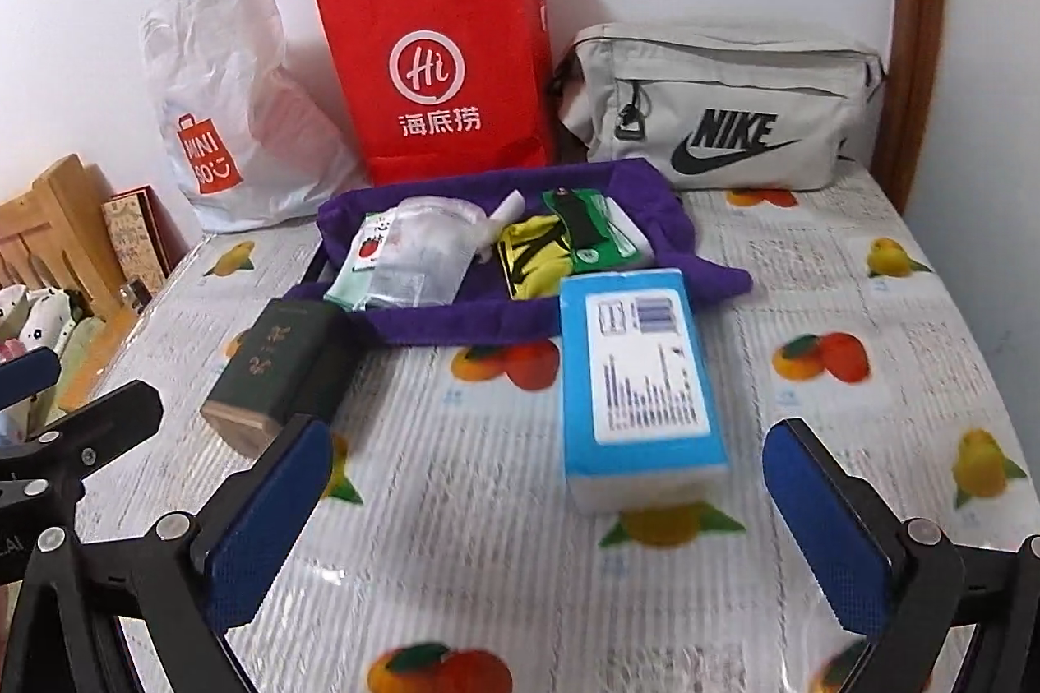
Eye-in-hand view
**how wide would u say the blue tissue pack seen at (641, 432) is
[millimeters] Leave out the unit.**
86

